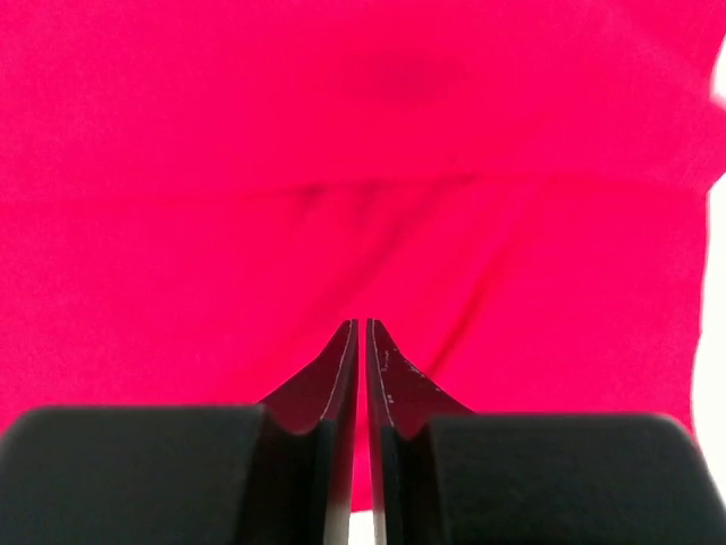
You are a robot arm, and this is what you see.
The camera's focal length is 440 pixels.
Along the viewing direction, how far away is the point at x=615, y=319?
Roughly 254 mm from the viewpoint.
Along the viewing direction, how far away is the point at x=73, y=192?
Roughly 236 mm from the viewpoint.
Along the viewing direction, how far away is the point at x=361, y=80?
Roughly 226 mm from the viewpoint.
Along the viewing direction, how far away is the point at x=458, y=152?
Roughly 232 mm from the viewpoint.
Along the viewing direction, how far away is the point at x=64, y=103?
Roughly 228 mm from the viewpoint.
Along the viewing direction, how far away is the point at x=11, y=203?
Roughly 238 mm from the viewpoint.
